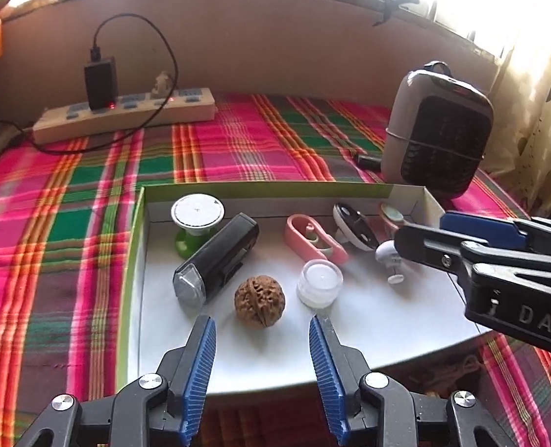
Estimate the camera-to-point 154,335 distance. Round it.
15 cm
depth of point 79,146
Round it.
31 cm
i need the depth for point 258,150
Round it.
33 cm
